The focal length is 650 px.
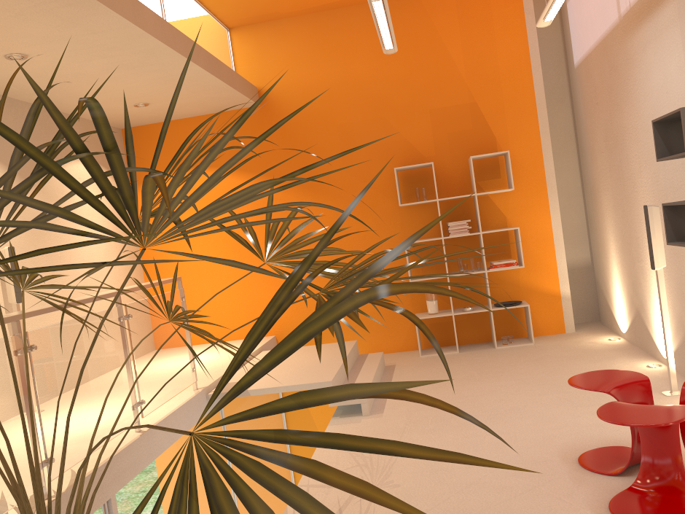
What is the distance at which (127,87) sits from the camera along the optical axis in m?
5.73

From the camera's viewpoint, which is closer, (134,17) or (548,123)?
(134,17)

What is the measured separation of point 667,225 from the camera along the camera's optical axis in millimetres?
4039

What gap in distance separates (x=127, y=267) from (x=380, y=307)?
284 centimetres

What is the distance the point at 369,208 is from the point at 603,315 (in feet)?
9.24

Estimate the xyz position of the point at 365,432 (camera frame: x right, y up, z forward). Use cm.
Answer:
(16, -124, 456)

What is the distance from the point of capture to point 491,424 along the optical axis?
434 centimetres

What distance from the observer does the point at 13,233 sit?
4.56 feet

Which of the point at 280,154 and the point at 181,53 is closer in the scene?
the point at 181,53

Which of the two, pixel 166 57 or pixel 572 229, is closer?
pixel 166 57

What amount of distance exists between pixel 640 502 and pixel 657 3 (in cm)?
324

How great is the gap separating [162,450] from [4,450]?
1.50m

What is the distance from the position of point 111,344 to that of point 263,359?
121 inches

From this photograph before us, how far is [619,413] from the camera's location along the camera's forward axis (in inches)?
113

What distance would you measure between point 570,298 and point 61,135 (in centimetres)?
625

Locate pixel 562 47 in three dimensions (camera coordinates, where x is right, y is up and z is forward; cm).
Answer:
(249, 236, 724)

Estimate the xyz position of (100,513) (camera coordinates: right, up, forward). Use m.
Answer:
(-1.31, -1.40, 3.55)

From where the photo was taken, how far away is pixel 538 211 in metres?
6.90

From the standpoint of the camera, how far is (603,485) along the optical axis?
320 centimetres

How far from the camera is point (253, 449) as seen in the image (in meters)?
1.07

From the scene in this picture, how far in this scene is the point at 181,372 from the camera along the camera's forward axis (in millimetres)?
4801

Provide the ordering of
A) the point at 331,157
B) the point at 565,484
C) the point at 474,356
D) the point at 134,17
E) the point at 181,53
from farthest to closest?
1. the point at 474,356
2. the point at 181,53
3. the point at 134,17
4. the point at 565,484
5. the point at 331,157

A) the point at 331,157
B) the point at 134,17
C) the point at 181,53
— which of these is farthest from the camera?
the point at 181,53
